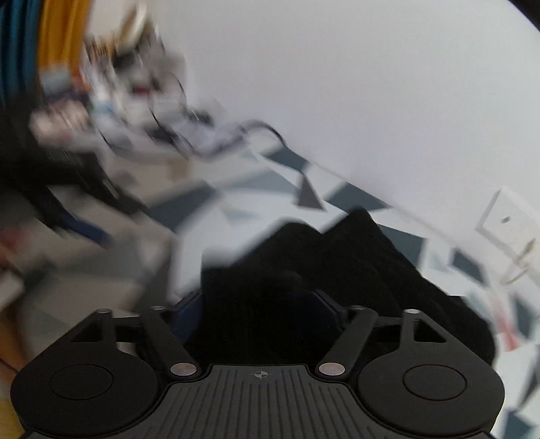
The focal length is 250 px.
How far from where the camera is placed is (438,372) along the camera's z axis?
0.150ft

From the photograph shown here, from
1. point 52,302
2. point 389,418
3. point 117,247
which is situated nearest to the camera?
point 389,418

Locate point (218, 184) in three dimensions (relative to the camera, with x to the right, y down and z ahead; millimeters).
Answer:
(-74, -90, 463)

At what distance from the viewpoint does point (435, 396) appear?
0.04m

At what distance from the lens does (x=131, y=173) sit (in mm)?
462

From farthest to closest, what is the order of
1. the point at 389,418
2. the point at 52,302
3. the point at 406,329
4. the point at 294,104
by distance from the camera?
the point at 294,104 > the point at 52,302 > the point at 406,329 > the point at 389,418

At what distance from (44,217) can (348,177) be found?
51.0cm

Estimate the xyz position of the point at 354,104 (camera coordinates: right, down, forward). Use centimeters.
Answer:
(18.4, -24.7, 41.8)

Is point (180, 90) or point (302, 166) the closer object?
point (302, 166)

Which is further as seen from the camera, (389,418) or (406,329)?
(406,329)

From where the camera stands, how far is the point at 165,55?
63.8 centimetres

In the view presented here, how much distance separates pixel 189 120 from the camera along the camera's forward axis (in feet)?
2.27

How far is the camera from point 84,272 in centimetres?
27.5

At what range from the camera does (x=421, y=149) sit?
0.36 metres

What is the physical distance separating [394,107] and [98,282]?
0.54m

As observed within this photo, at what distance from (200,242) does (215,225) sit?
1.73 inches

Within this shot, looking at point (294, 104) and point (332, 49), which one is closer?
point (332, 49)

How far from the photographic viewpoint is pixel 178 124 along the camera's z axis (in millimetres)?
677

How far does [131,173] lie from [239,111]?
0.32 metres

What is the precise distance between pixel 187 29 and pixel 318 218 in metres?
0.70

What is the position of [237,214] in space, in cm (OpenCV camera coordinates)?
(-3.3, -3.0, 40.0)

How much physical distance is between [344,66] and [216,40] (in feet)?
1.23

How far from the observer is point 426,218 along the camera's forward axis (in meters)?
0.41
